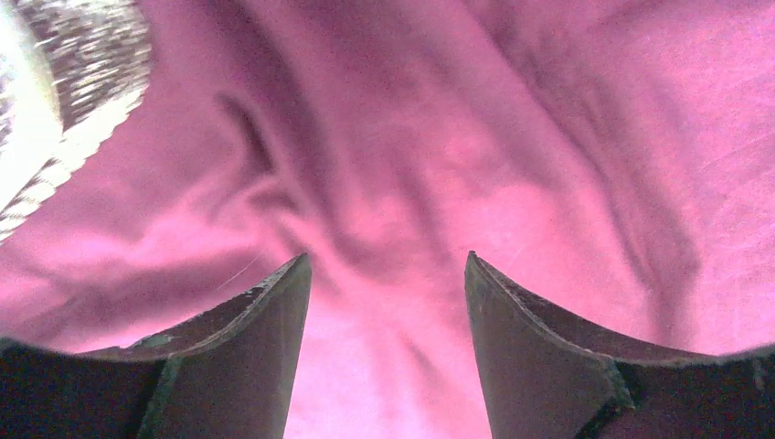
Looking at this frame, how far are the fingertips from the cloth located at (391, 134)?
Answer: That's about 5.0 cm.
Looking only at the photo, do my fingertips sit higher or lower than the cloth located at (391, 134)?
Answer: The fingertips are lower in the photo.
